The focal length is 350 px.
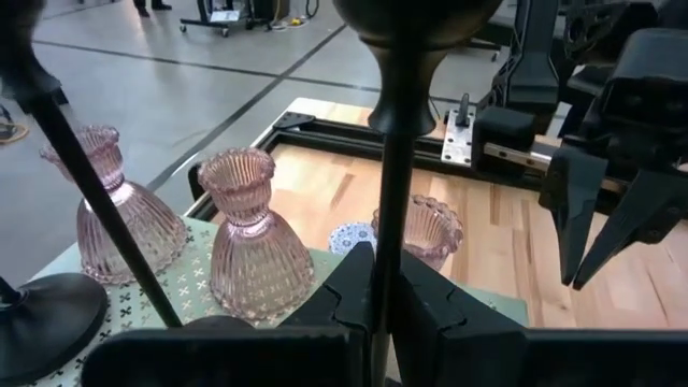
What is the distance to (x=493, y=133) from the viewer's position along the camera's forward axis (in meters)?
0.26

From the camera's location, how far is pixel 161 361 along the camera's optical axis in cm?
3.6

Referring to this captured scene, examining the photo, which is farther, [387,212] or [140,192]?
[140,192]

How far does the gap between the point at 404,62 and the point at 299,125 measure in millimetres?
590

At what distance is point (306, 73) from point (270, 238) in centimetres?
293.9

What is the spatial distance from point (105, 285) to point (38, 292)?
0.110ft

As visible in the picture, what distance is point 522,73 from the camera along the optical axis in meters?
0.42

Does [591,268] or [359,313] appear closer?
[359,313]

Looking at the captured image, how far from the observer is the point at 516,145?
0.865ft

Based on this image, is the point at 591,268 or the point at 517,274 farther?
the point at 517,274

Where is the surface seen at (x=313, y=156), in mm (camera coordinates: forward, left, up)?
(602, 58, 70)

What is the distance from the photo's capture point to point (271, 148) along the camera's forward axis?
1.978ft

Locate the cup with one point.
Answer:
(414, 22)

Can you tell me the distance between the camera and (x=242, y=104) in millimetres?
2486

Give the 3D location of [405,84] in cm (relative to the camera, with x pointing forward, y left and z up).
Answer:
(6.4, -1.1, 2.1)

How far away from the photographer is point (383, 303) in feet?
0.29

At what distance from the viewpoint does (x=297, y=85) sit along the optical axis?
2.77 m

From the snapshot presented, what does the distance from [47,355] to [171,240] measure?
3.54 inches
